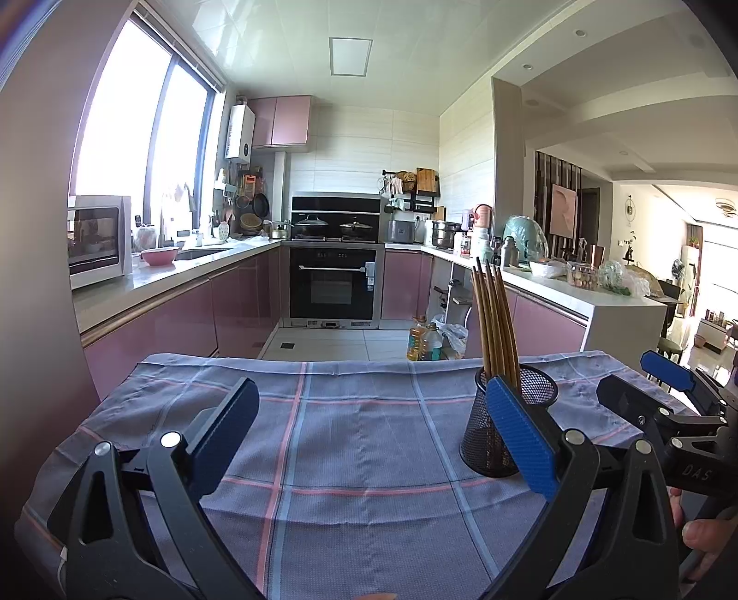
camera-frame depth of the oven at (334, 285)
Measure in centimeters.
Approximately 250.4 centimeters
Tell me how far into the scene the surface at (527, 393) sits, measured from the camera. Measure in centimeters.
Approximately 27.0 centimeters
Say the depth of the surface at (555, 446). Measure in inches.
Approximately 2.5 inches
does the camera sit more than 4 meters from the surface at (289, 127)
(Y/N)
N
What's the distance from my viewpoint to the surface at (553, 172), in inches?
Approximately 119.5 inches
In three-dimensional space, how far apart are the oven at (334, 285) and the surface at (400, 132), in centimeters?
Approximately 183.2 centimeters
